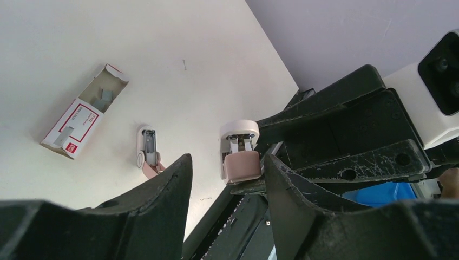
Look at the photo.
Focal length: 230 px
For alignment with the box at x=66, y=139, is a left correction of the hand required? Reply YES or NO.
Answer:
YES
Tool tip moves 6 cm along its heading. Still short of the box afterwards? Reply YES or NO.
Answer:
YES
